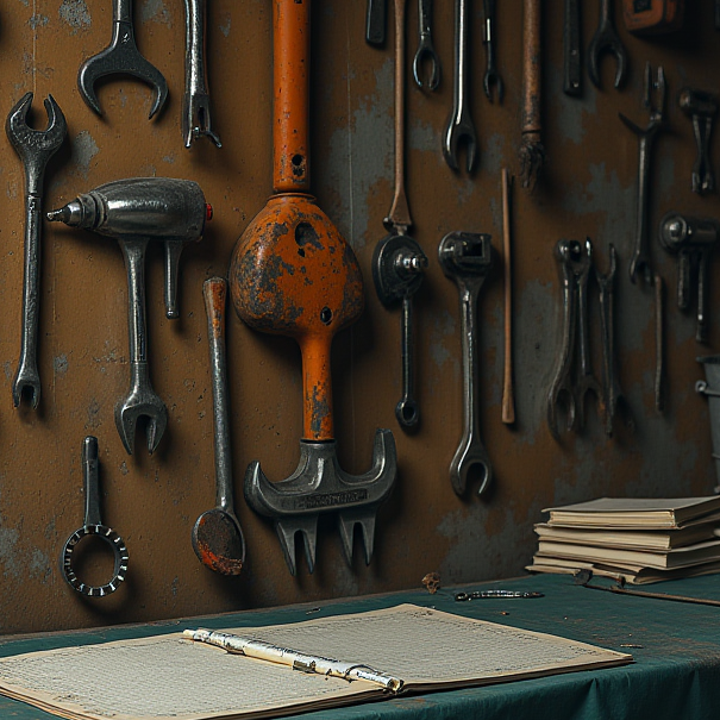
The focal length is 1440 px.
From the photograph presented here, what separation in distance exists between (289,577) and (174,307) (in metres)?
0.62

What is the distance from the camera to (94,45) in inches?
110

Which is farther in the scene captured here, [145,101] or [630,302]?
[630,302]

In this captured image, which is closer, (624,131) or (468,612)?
(468,612)

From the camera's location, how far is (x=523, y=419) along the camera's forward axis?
3.37 meters

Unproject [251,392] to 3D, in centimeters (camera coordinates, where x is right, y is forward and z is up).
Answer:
(-22, 297, -7)

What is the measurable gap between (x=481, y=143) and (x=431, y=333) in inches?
18.0

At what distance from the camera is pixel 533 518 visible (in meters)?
3.38

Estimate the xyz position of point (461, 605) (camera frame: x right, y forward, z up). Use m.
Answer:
(0.21, 2.93, -0.50)

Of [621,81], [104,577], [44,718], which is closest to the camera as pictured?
[44,718]

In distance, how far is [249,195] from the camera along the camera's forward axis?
9.74 feet

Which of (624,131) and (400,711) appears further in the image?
(624,131)

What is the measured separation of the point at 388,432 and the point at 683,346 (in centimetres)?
97

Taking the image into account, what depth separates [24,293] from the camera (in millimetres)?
2667

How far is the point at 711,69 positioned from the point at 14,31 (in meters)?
1.88

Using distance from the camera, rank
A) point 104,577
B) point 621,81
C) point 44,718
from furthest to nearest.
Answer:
point 621,81 → point 104,577 → point 44,718

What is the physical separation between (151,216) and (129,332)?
231 mm

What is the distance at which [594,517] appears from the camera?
10.5ft

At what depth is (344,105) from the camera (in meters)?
3.11

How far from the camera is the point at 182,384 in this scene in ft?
9.45

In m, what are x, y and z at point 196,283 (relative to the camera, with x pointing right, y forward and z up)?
(-0.33, 2.90, 0.15)

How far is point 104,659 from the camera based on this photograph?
7.54 ft

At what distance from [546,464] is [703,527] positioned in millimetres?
397
